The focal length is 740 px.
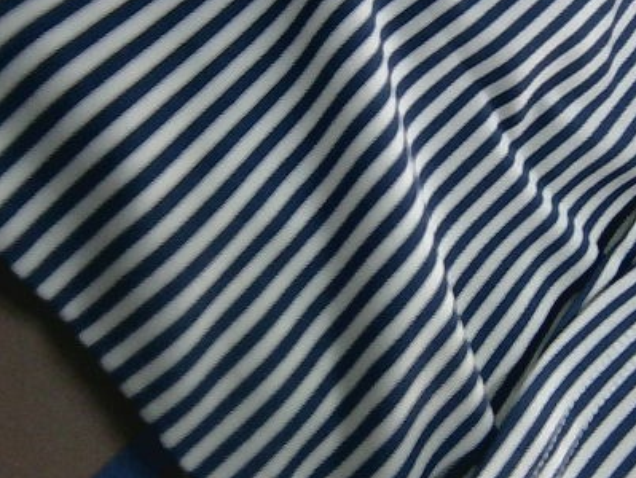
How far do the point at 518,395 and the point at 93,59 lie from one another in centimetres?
12.2

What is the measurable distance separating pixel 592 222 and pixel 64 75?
0.468 feet

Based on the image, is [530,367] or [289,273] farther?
[530,367]

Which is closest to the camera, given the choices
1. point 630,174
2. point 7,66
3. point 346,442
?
point 7,66

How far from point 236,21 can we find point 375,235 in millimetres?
55

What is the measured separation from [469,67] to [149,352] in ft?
0.36

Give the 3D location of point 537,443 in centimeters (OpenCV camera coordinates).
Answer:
(5.2, 4.9, 17.3)

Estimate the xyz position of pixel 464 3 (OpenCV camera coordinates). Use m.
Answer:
(0.039, -0.062, 0.190)

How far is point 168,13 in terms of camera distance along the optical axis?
5.98 inches

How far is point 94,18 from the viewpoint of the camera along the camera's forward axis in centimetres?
14.4

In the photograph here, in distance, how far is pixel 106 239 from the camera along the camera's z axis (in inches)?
5.70

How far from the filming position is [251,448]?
153 mm

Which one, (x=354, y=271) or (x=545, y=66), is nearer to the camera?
(x=354, y=271)

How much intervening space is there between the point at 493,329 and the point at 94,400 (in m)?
0.09

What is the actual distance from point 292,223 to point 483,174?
0.197 ft

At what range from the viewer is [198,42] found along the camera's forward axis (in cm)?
15.5

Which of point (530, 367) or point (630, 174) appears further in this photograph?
point (630, 174)

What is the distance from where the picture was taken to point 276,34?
0.535 feet

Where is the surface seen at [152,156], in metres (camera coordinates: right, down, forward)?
(-0.032, -0.016, 0.145)

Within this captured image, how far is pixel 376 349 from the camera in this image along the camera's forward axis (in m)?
0.16

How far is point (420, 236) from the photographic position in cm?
16.2

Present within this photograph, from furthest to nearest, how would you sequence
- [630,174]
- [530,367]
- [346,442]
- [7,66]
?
[630,174] → [530,367] → [346,442] → [7,66]

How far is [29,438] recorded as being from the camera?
0.15 metres
